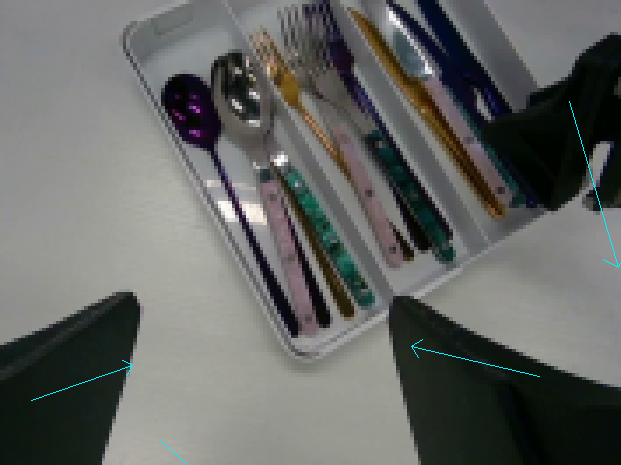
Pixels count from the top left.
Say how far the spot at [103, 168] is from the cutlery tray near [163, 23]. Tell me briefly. Estimated: 4.6 inches.
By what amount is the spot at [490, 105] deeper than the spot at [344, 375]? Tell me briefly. 2.2 inches farther.
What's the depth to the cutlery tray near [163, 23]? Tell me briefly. Its depth is about 13.2 inches.
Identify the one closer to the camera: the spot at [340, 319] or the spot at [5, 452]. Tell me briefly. The spot at [5, 452] is closer to the camera.
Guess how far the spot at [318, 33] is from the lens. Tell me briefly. The camera is 14.5 inches from the spot at [318, 33].
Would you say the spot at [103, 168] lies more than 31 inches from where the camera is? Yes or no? No.
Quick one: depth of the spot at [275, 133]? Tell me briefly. I'd estimate 13.9 inches.
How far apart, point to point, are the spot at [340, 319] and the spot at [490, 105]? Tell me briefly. About 8.5 inches, straight-line.
